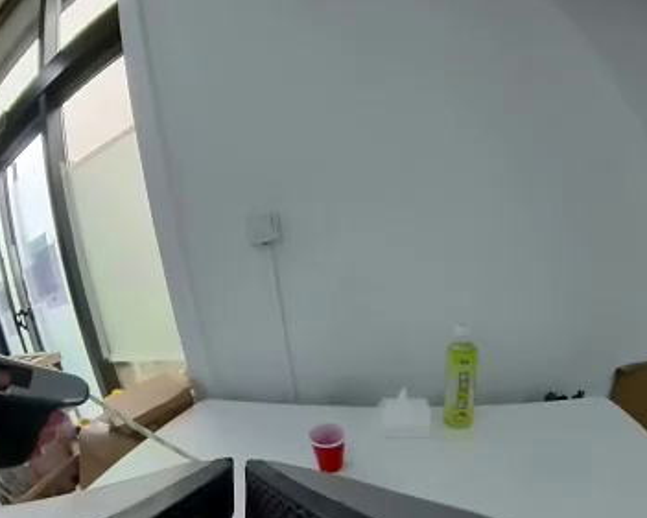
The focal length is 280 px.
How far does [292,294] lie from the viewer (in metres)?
0.787

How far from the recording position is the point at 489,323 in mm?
727

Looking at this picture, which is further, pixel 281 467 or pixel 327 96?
pixel 327 96

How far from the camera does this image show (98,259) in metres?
1.231

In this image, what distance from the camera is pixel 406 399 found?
0.556 m

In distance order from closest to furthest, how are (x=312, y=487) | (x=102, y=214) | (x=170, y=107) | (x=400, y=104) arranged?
(x=312, y=487) → (x=400, y=104) → (x=170, y=107) → (x=102, y=214)

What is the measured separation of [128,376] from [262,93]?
1629 millimetres

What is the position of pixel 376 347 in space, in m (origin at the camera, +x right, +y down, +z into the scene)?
(0.154, 0.236, 0.761)

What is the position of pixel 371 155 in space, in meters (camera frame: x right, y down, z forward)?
(0.129, -0.268, 0.756)

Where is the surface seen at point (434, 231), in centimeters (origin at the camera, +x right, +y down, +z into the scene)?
(28.2, -7.5, 74.4)

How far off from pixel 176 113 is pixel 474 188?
2.935ft

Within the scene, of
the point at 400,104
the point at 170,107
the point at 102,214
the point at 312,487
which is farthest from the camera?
the point at 102,214

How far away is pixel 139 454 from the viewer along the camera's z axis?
0.460 metres

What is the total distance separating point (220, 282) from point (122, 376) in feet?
3.929

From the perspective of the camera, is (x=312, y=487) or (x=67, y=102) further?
(x=67, y=102)

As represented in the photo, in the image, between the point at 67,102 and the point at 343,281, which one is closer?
the point at 343,281

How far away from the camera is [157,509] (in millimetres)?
43

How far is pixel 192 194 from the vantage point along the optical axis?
0.813 m

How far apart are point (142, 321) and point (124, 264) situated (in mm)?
320

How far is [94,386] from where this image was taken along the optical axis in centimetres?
121.3

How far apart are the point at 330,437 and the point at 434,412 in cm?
27.9

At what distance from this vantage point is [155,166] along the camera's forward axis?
80.7 cm

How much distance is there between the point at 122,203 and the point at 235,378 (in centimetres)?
106.4
